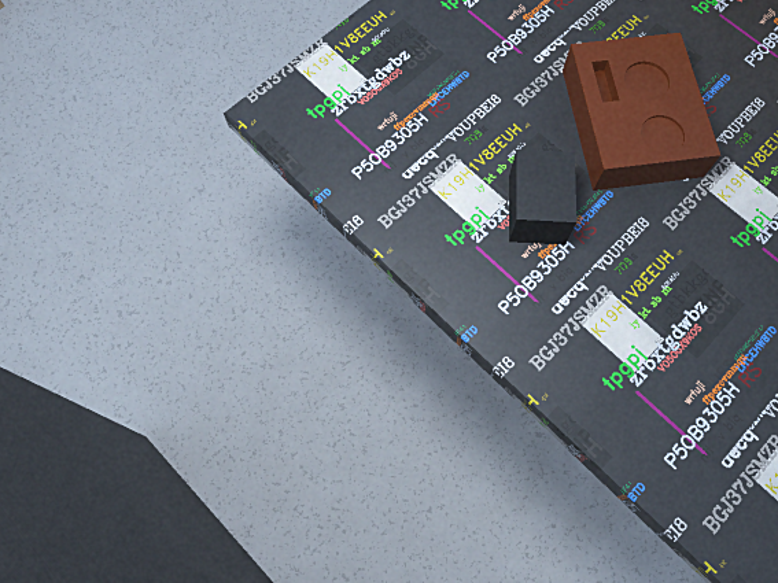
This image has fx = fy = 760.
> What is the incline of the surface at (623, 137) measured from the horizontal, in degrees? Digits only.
0
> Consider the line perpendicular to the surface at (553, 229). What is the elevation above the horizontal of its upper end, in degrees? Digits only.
0
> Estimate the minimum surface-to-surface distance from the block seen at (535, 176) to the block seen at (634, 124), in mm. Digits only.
28
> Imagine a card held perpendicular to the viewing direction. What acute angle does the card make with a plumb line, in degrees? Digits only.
71
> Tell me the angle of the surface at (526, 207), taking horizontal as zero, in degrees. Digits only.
0
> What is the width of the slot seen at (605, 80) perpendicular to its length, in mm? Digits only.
18
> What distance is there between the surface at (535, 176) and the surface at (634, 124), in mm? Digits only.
125
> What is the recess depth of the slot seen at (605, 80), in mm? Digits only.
18
